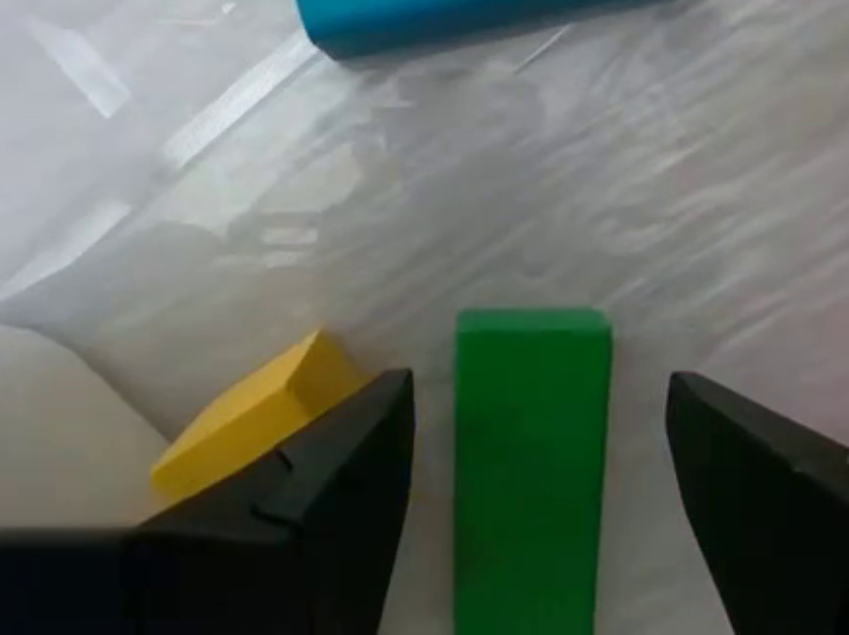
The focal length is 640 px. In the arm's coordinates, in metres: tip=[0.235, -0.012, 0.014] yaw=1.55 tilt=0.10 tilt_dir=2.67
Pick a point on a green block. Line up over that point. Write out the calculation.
Green block: pixel (531, 424)
Going straight down, the gripper lands at: (544, 381)
Gap right in the image ≈ -0.002 m
Gap up in the image ≈ -0.008 m
Image right, in the arm's axes = (cos(yaw), sin(yaw)) = (cos(1.55), sin(1.55)) = (0.021, 1.000)
Image up, in the arm's axes = (-sin(yaw), cos(yaw)) = (-1.000, 0.021)
Move = gap right × image right + gap up × image up = -0.002 × (0.021, 1.000) + (-0.008) × (-1.000, 0.021) = (0.008, -0.002) m
Target = tip + move = (0.235, -0.012) + (0.008, -0.002) = (0.243, -0.014) m
Length of the move = √(0.008² + (-0.002)²) = 0.008 m
Lined up already (within 0.02 m)? 0.008 < 0.02, so yes
